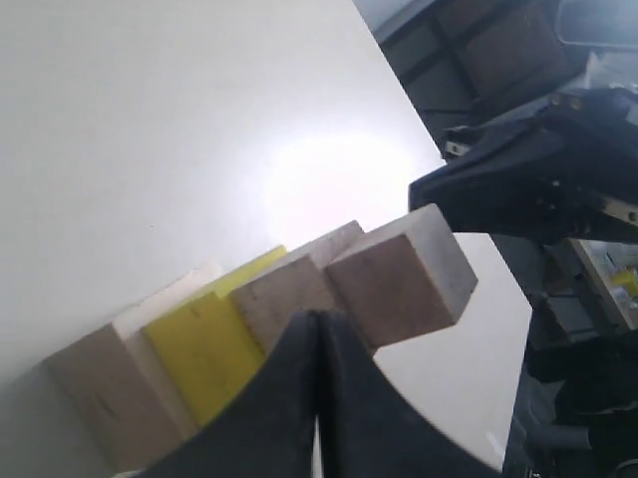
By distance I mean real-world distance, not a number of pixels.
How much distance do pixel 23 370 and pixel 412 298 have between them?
223mm

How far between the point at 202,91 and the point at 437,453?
46.5 cm

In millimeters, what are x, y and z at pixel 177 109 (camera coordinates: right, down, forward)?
(-126, -98, 446)

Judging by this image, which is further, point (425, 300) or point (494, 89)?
point (494, 89)

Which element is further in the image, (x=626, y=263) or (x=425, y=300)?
(x=626, y=263)

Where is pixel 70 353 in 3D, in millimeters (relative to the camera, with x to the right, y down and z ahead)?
(-131, 72, 263)

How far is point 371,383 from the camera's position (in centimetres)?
8.3

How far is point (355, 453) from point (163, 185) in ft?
1.191

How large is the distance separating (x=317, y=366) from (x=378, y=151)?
0.648 meters

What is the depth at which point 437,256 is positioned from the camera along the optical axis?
0.187 metres

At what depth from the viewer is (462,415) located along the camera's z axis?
597mm

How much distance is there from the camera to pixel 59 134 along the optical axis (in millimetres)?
347

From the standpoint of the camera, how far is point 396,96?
875 millimetres

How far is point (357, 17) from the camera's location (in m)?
0.889

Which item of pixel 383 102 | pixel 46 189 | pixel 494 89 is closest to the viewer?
pixel 46 189

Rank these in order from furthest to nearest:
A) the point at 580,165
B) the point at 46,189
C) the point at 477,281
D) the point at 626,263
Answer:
1. the point at 626,263
2. the point at 46,189
3. the point at 580,165
4. the point at 477,281

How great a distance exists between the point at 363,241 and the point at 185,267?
0.694 feet

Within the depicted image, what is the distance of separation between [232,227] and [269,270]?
0.231 m

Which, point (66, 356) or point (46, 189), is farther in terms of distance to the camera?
point (46, 189)

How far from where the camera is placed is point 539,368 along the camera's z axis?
70.92 inches

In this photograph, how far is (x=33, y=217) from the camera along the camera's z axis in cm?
31.0

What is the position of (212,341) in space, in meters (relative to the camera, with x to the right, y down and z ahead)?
(-0.048, 0.057, 0.225)

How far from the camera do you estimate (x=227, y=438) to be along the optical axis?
0.218 feet
